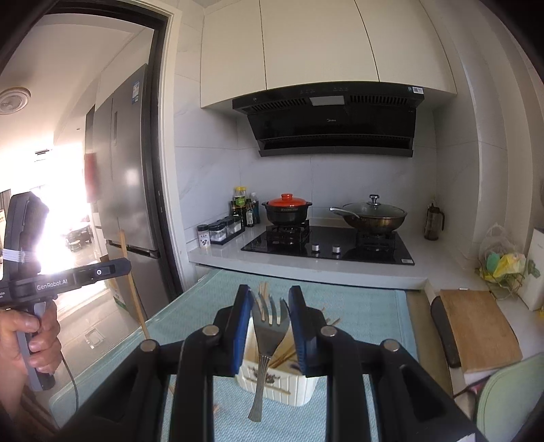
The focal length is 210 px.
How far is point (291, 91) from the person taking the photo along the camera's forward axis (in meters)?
0.756

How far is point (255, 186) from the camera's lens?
4.453 ft

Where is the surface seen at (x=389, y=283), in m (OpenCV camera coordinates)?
(0.421, 0.167, 0.631)

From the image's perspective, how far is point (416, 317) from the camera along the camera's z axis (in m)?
0.485

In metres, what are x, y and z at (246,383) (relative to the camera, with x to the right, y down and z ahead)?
(-0.044, 0.292, 0.335)

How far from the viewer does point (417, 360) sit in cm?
34.1

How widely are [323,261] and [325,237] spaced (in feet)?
0.877

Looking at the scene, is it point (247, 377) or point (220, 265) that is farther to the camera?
point (220, 265)

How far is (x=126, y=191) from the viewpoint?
3.237 feet

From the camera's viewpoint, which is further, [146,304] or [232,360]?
[146,304]

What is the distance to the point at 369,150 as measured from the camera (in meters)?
0.948

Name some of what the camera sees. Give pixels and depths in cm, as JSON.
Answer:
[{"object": "slick steel fork", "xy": [268, 336], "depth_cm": 10.7}]

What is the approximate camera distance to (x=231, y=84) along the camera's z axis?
82.4cm

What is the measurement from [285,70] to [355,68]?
12.13 inches

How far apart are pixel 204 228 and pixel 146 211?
1.093 feet

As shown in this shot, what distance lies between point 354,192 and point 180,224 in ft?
3.144

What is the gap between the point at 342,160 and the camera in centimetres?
110.3

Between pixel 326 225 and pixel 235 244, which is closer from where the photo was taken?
pixel 235 244
